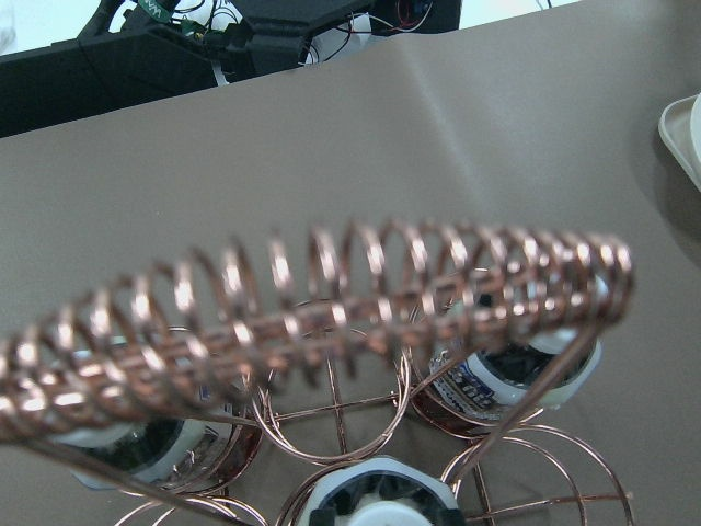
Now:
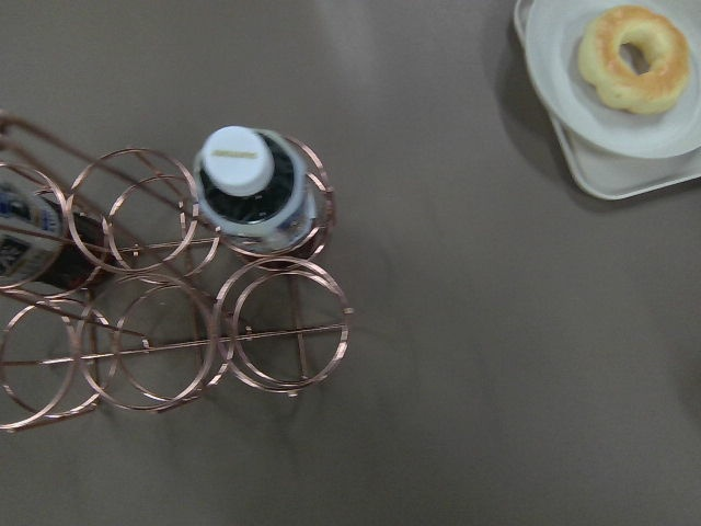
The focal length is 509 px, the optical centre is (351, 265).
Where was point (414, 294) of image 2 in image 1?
[627, 452]
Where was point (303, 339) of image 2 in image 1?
[500, 525]
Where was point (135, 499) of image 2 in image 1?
out of view
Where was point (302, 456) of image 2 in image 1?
out of view
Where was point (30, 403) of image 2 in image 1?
out of view
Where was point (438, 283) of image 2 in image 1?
[653, 435]
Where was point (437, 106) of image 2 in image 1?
[598, 227]
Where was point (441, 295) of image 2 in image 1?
[662, 451]
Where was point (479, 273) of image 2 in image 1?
[699, 418]
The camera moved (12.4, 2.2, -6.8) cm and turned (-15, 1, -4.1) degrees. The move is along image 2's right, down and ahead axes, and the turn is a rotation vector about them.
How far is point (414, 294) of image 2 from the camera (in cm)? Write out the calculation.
Match in image 1: (627, 452)
Lens distortion: small
Without the rotation = (627, 452) rotated by (15, -1, 4.1) degrees = (591, 327)
Parallax in x = 591 − 414 = 177 px
Pixels from centre = 591 − 351 = 240 px
Depth = (focal length × move right − pixels from centre × move ahead) / parallax = (509 × 12.4 − 240 × (-6.8)) / 177 = (6311.6 − (-1632)) / 177 = 7943.6 / 177 = 44.9 cm
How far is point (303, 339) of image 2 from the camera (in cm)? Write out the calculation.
Match in image 1: (500, 525)
Lens distortion: small
Without the rotation = (500, 525) rotated by (15, -1, 4.1) degrees = (465, 381)
Parallax in x = 465 − 303 = 162 px
Pixels from centre = 465 − 351 = 114 px
Depth = (focal length × move right − pixels from centre × move ahead) / parallax = (509 × 12.4 − 114 × (-6.8)) / 162 = (6311.6 − (-775.2)) / 162 = 7086.8 / 162 = 43.7 cm
